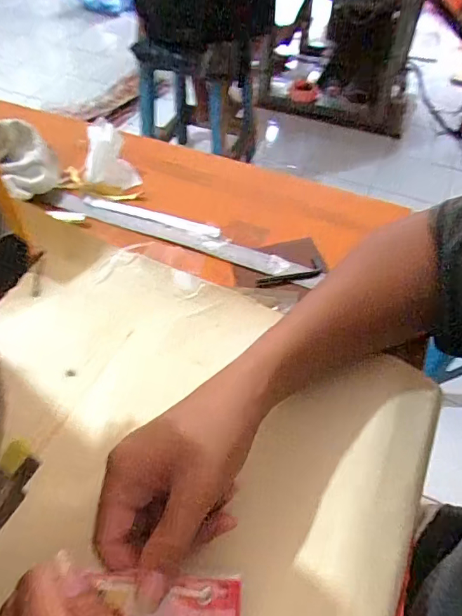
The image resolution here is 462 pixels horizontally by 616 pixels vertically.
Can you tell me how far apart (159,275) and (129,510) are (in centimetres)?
23.1

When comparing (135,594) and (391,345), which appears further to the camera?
(391,345)

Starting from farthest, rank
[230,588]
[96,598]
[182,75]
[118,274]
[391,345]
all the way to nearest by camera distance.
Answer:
[182,75] > [118,274] > [391,345] > [230,588] > [96,598]

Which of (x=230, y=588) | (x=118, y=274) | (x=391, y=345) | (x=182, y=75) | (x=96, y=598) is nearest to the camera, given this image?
(x=96, y=598)

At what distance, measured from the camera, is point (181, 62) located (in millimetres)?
1551

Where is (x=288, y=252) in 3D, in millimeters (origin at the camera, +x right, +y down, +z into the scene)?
(62, -60, 489)

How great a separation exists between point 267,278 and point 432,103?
2110 millimetres

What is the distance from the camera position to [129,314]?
0.43 m

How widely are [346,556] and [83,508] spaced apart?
0.619 feet

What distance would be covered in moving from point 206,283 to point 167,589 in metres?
0.26

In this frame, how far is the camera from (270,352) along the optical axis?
1.076 feet

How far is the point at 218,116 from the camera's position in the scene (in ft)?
6.29

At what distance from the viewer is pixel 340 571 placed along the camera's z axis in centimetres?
30.8

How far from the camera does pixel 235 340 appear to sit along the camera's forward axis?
421 millimetres

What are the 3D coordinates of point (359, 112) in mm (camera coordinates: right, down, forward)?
(580, -884, 2052)

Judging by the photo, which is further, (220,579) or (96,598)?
(220,579)

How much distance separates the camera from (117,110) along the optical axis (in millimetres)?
2186

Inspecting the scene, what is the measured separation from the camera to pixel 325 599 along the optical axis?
0.30m

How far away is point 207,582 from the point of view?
0.912ft

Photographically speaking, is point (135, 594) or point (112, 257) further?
point (112, 257)

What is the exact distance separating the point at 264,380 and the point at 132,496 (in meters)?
0.11

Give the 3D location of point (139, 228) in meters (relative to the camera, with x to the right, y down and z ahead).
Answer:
(-0.105, -0.091, 0.519)

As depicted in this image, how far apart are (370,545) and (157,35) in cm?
158.1
